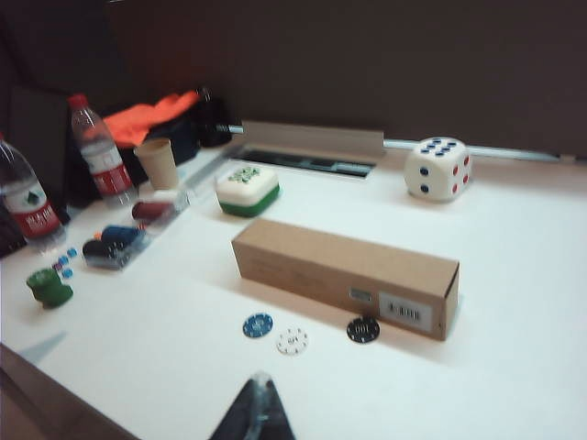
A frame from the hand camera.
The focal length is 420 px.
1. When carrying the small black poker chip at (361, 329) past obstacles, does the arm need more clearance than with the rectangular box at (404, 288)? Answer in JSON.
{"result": "no"}
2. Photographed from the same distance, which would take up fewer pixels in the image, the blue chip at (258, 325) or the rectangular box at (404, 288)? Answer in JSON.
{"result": "the blue chip"}
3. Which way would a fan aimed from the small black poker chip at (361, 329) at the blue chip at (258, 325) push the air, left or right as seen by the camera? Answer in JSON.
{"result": "left"}
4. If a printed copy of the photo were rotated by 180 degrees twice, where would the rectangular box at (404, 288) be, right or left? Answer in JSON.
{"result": "right"}
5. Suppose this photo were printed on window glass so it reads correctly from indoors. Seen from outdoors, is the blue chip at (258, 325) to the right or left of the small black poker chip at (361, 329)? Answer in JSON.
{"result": "right"}
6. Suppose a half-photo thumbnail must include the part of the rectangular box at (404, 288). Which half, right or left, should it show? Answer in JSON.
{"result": "right"}
